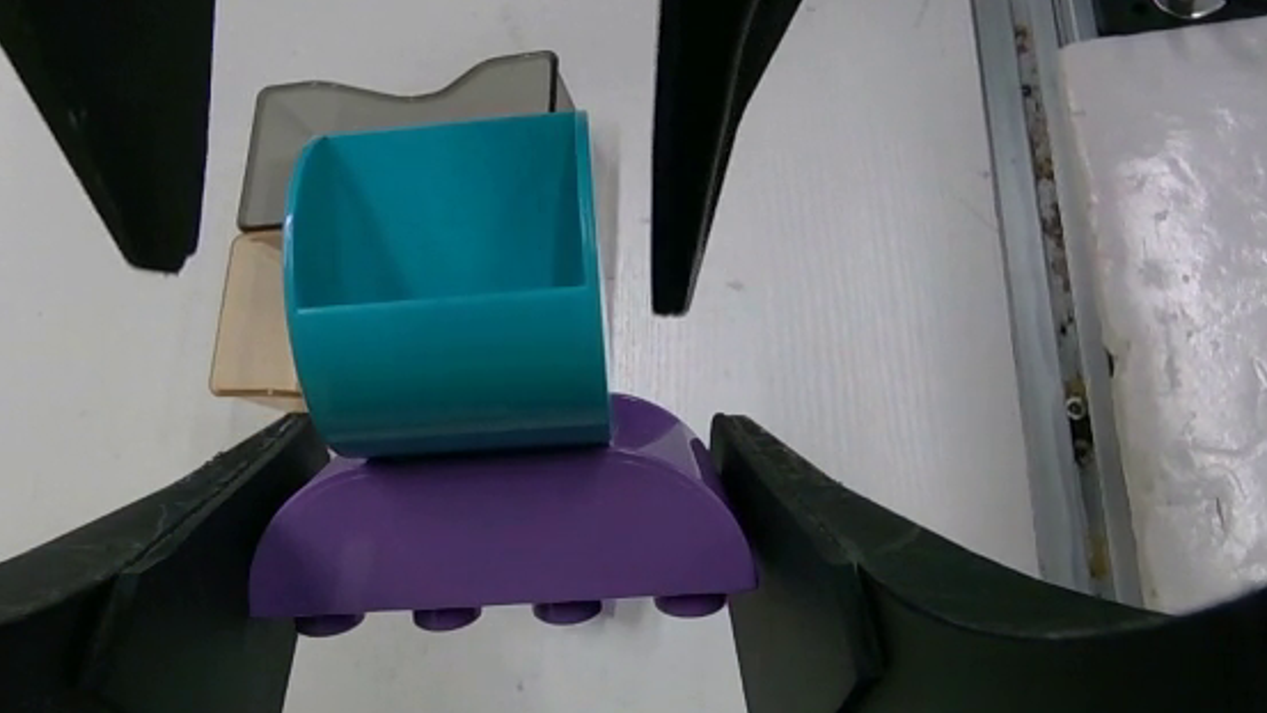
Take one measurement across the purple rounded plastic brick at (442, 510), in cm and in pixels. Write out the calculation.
Actual size ≈ 5.5 cm
Edge pixels: (272, 523), (722, 491)
Size in the image = √((722 − 272)² + (523 − 491)²) = 451 px
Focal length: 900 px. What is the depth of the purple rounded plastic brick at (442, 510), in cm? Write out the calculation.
Distance = focal length × actual size / size in the image = 900 × 5.5 / 451 = 11.0 cm
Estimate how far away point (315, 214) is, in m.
0.096
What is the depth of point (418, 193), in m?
0.102
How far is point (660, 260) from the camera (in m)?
0.115
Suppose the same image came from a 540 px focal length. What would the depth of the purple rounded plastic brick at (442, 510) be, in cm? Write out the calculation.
Distance = focal length × actual size / size in the image = 540 × 5.5 / 451 = 6.6 cm
